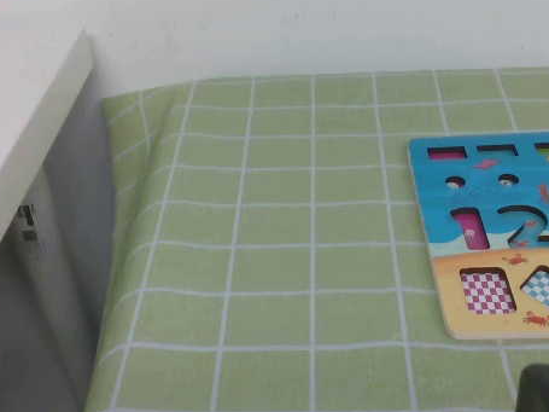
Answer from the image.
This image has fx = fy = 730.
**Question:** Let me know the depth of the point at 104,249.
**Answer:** That's 73.2 centimeters.

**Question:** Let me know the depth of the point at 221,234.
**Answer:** That's 44.7 centimeters.

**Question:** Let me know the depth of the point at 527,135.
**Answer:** That's 51.0 centimeters.

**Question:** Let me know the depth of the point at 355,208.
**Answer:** That's 46.2 centimeters.

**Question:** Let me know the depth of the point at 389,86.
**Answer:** That's 58.4 centimeters.

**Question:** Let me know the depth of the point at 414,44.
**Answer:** That's 59.5 centimeters.

